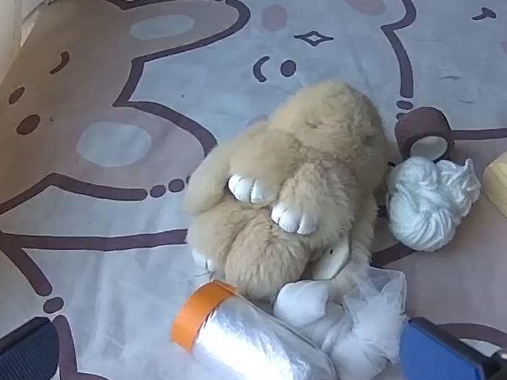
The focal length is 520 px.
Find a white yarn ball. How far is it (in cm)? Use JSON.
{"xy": [428, 199], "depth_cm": 32.1}
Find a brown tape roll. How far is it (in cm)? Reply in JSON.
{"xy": [424, 133], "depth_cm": 35.6}
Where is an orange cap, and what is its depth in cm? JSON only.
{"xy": [202, 314], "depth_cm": 28.0}
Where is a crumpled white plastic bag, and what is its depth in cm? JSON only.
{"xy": [352, 324], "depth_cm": 27.8}
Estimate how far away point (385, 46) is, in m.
0.48
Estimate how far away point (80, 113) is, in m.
0.44
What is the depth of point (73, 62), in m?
0.49
